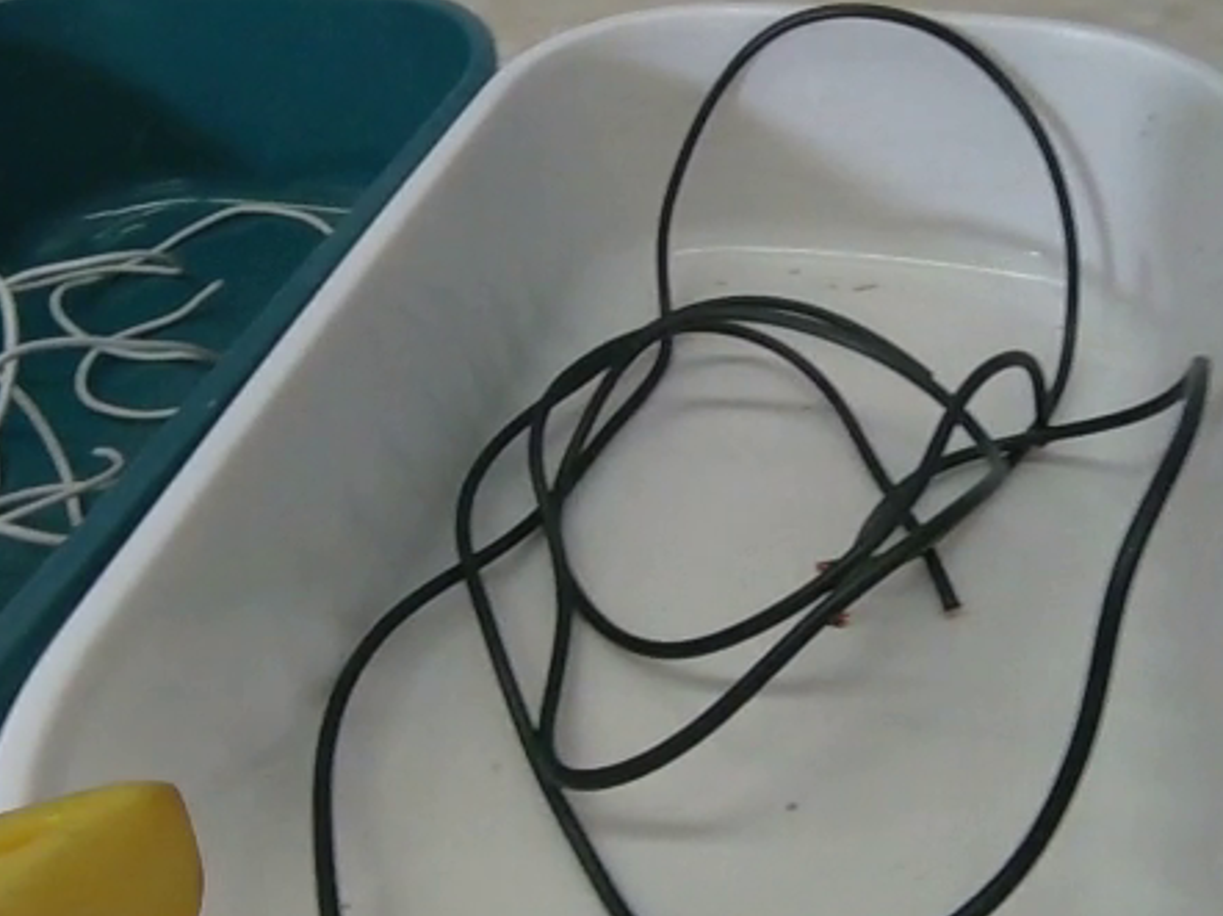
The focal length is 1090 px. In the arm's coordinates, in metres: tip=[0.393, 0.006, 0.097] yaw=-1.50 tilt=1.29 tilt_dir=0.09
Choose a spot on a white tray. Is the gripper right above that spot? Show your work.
White tray: at (867, 181)
Spot straight below the gripper: below the picture
Gap right in the picture ~ 0.032 m
Gap up in the picture ~ 0.203 m
Picture right, in the arm's axes = (cos(yaw), sin(yaw)) = (cos(-1.50), sin(-1.50)) = (0.071, -0.997)
Picture up, in the arm's axes = (-sin(yaw), cos(yaw)) = (0.997, 0.071)
Move = gap right * picture right + gap up * picture up = 0.032 * (0.071, -0.997) + 0.203 * (0.997, 0.071) = (0.205, -0.017) m
Target = tip + move = (0.393, 0.006) + (0.205, -0.017) = (0.598, -0.011) m
Length of the move = sqrt(0.205**2 + (-0.017)**2) = 0.206 m
Lined up (within 0.02 m)? 0.206 >= 0.02, so no
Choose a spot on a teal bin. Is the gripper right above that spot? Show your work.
Teal bin: at (12, 123)
Spot straight below the gripper: below the picture
Gap right in the picture ~ -0.198 m
Gap up in the picture ~ 0.230 m
Picture right, in the arm's axes = (cos(yaw), sin(yaw)) = (cos(-1.50), sin(-1.50)) = (0.071, -0.997)
Picture up, in the arm's axes = (-sin(yaw), cos(yaw)) = (0.997, 0.071)
Move = gap right * picture right + gap up * picture up = -0.198 * (0.071, -0.997) + 0.230 * (0.997, 0.071) = (0.215, 0.214) m
Target = tip + move = (0.393, 0.006) + (0.215, 0.214) = (0.608, 0.220) m
Length of the move = sqrt(0.215**2 + 0.214**2) = 0.303 m
Lined up (within 0.02 m)? 0.303 >= 0.02, so no
